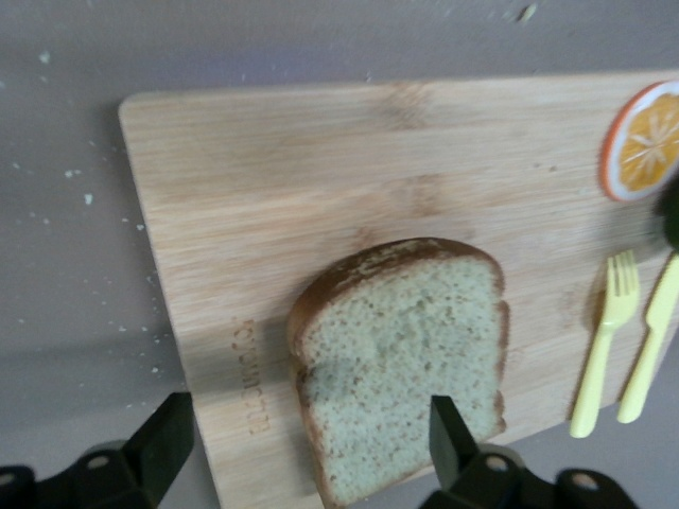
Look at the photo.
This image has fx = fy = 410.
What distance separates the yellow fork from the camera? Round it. Approx. 26 centimetres.
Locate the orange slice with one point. (644, 141)
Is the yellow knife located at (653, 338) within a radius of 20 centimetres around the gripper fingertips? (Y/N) N.
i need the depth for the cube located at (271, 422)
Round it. Can't see any cube.
